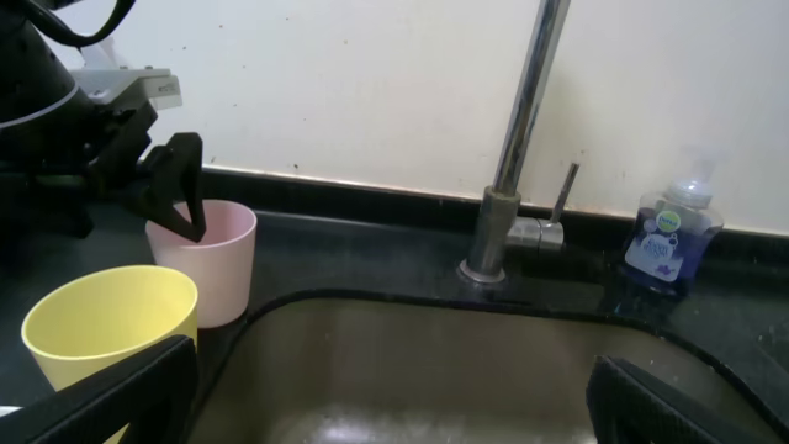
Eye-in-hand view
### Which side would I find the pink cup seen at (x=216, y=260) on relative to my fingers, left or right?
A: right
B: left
B

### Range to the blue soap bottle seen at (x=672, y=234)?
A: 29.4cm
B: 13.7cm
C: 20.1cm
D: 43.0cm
D

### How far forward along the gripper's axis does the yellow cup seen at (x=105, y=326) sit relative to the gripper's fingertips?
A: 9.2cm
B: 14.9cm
A

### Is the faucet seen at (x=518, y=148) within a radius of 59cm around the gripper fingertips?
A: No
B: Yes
B

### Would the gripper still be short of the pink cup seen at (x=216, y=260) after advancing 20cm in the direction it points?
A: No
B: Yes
A

